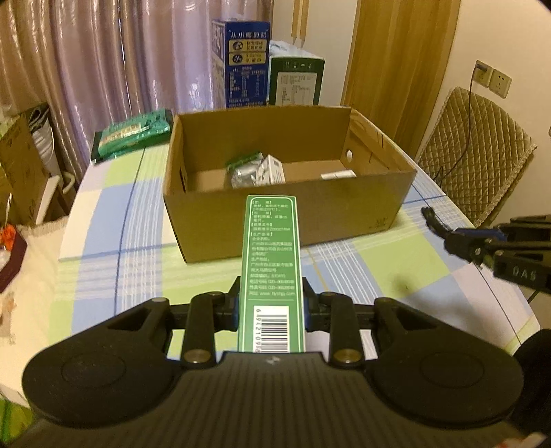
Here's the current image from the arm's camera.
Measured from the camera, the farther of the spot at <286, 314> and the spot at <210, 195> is the spot at <210, 195>.
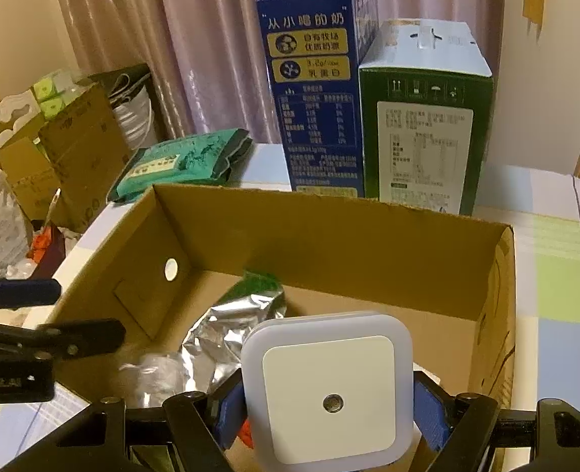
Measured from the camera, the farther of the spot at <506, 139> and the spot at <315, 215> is the spot at <506, 139>.
